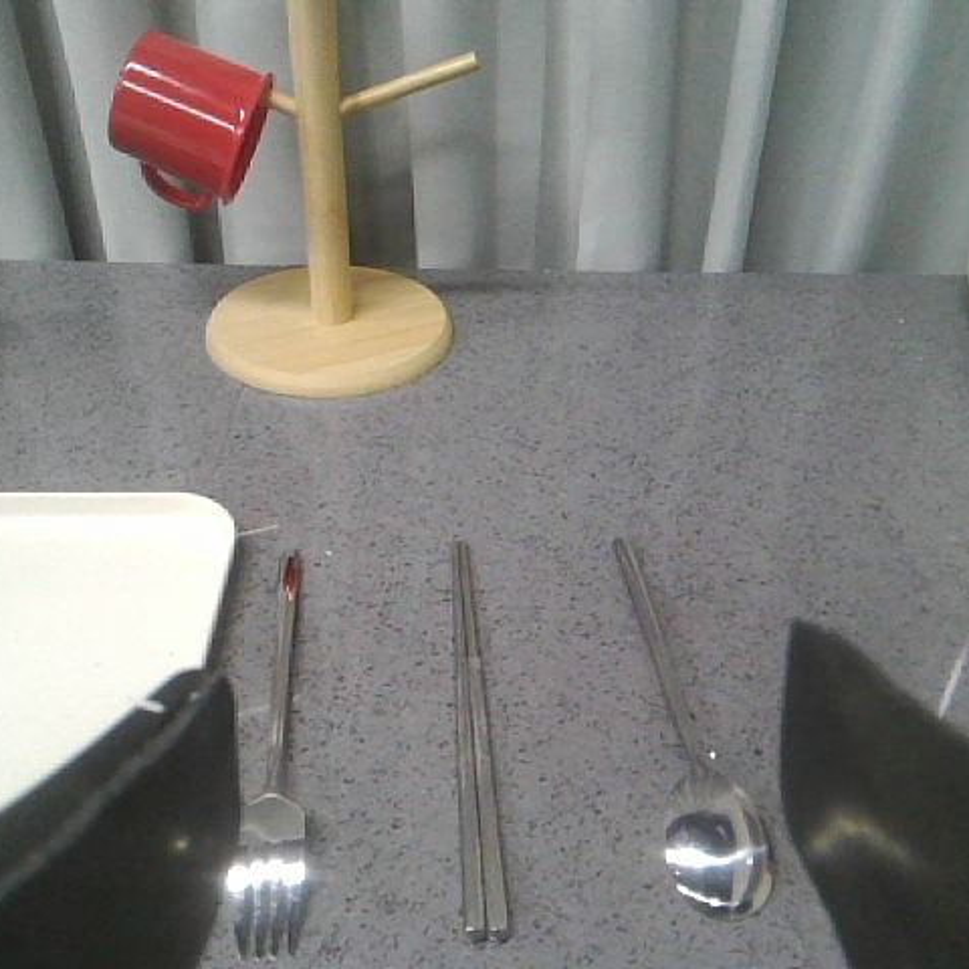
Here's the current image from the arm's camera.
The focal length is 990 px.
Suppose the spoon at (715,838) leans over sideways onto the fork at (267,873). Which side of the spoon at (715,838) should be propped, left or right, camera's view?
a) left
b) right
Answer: a
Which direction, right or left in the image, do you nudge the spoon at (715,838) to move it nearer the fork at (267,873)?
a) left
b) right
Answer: a
